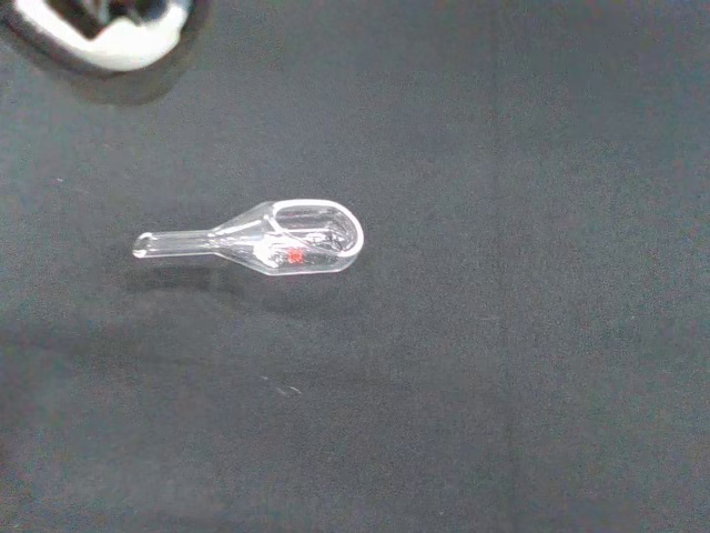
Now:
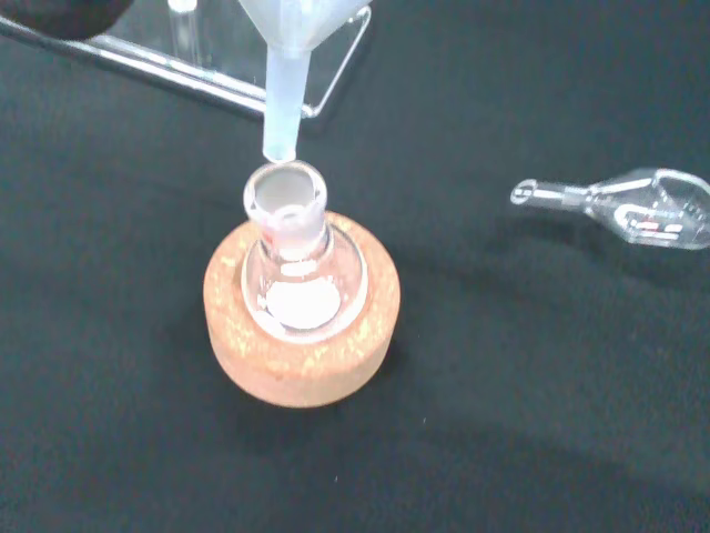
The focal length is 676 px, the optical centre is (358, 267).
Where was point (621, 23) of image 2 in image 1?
[283, 36]
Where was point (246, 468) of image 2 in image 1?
out of view
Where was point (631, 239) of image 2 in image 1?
[274, 272]
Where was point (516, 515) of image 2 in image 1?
out of view
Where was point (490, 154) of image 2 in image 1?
[123, 202]
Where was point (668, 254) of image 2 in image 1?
[313, 281]
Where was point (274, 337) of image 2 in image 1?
out of view
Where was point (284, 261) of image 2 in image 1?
out of view
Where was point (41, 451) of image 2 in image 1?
out of view
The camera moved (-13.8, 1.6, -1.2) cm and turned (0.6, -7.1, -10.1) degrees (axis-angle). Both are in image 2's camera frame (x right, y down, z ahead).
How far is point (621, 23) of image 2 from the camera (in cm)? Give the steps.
In image 1: (283, 36)
Lens distortion: small
With the camera's turn undone = (283, 36) rotated by (-0.6, 7.1, 10.1) degrees = (407, 42)
Parallax in x = 407 - 621 = -214 px
Pixels from centre = 407 - 358 = 49 px
Depth = (focal length * move right - pixels from centre * move ahead) / parallax = (676 * (-13.8) - 49 * (-1.2)) / (-214) = (-9328.8 - (-58.8)) / (-214) = -9270 / (-214) = 43.3 cm
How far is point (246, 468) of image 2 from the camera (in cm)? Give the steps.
In image 1: out of view, so can't triangulate
Estimated depth ~ 26.0 cm
